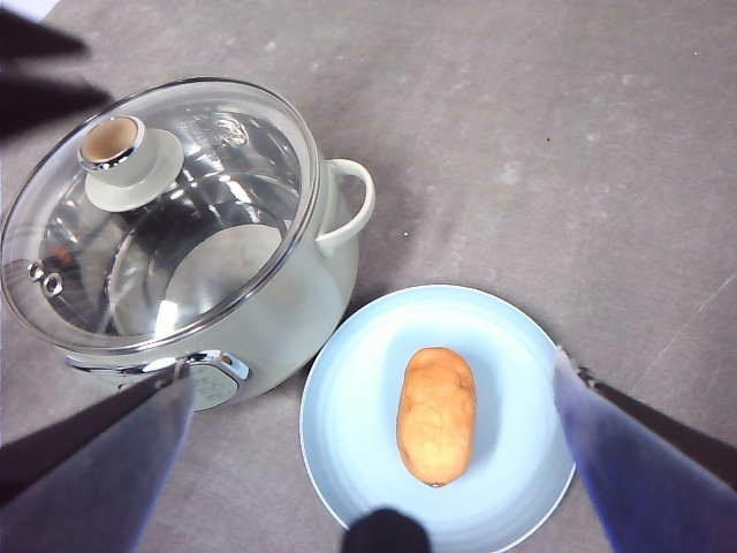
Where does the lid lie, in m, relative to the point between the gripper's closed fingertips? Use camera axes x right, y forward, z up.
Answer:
(-0.188, 0.346, 0.093)
